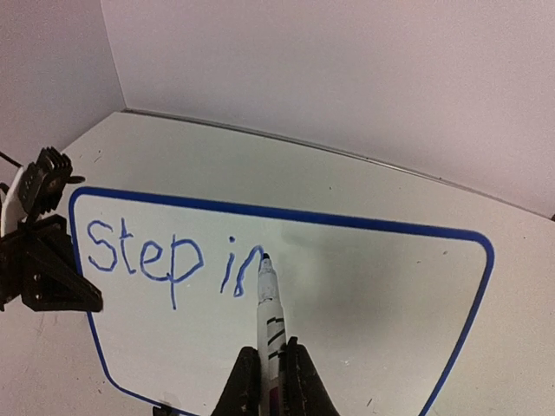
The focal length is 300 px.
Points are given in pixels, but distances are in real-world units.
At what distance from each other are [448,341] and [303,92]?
0.492m

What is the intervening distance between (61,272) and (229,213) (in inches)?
6.07

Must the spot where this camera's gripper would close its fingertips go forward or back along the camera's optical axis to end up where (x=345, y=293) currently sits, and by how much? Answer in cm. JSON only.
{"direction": "forward", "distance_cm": 7.3}

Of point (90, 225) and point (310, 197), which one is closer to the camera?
point (90, 225)

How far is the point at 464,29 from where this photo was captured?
1.077 ft

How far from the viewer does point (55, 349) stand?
282 mm

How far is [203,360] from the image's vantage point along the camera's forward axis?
20.1 cm

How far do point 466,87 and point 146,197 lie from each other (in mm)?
486

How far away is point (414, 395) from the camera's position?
177 millimetres

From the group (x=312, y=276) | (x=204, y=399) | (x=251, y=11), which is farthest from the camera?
(x=251, y=11)

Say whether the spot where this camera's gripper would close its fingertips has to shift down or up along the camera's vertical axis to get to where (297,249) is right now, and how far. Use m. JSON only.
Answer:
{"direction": "up", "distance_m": 0.029}

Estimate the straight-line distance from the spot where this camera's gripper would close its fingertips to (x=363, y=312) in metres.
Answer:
0.092

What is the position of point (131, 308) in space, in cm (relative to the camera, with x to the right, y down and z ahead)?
(-10.6, 7.5, 20.2)

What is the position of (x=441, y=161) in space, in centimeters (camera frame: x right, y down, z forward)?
(32.2, -8.9, 49.7)

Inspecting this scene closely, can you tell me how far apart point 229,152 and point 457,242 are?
0.474m

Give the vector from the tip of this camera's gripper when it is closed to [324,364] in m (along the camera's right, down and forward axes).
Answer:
(0.034, 0.054, 0.088)

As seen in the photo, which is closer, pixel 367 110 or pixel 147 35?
pixel 367 110

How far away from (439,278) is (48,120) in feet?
2.677

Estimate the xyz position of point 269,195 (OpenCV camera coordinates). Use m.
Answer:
(-0.003, -0.022, 0.473)

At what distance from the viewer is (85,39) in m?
0.582

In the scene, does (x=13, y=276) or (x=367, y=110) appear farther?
(x=367, y=110)

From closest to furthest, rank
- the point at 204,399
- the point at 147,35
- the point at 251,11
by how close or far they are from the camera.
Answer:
1. the point at 204,399
2. the point at 251,11
3. the point at 147,35

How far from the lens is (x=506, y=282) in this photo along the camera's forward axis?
33.5 centimetres

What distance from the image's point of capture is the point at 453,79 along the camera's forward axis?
0.390 meters

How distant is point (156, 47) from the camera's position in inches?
23.87

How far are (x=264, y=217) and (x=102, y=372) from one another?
282 mm

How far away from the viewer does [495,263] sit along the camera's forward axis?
0.359 meters
